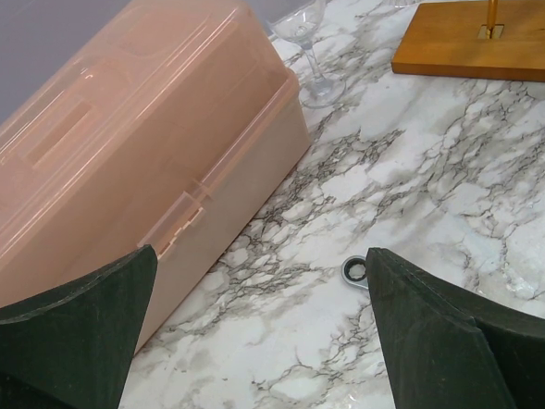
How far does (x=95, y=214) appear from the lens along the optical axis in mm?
314

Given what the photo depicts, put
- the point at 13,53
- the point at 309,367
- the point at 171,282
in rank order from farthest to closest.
the point at 13,53
the point at 171,282
the point at 309,367

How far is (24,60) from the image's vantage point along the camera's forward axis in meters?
0.539

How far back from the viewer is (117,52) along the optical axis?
1.223 ft

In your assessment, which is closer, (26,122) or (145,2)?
(26,122)

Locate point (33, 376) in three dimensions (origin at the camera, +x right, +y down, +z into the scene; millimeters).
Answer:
(-50, 36, 75)

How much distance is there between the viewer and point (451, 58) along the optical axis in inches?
17.70

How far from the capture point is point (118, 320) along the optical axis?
0.115 meters

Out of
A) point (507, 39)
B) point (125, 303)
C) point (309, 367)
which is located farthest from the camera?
point (507, 39)

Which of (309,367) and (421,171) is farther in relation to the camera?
(421,171)

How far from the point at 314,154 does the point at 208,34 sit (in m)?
0.211

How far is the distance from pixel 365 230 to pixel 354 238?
0.046ft

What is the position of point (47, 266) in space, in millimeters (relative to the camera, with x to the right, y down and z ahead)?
(-189, 53, 304)

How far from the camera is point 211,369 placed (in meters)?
0.391

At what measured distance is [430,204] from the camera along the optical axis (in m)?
0.387

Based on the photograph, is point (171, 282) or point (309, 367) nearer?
point (309, 367)

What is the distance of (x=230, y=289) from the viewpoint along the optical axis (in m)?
0.432

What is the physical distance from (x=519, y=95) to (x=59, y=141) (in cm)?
49.1

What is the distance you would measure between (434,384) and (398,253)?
0.998 ft

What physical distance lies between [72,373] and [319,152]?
1.393ft

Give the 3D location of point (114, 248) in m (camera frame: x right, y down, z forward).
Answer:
(-0.146, 0.041, 0.335)

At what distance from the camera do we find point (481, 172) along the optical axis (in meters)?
0.383
